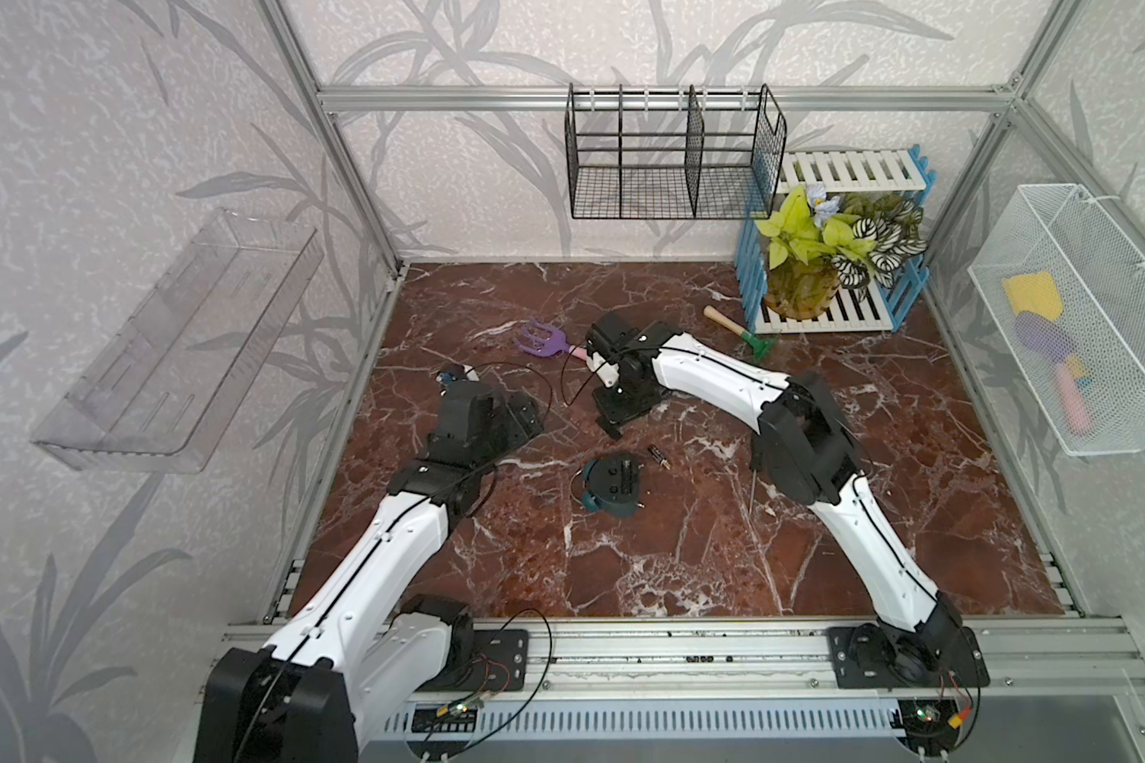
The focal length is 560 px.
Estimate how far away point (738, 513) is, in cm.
88.2
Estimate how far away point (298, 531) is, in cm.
91.2
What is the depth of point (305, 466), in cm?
96.2
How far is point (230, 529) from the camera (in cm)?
79.0
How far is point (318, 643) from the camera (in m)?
0.429
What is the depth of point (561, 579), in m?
0.821
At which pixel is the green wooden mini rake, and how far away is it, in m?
(759, 347), 1.088 m
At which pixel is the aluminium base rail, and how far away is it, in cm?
(554, 658), 76.6 cm
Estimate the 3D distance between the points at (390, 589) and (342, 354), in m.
0.703
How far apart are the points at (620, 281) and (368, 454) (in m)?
0.577
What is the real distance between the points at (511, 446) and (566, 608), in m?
0.249
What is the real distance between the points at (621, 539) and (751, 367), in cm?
37.9
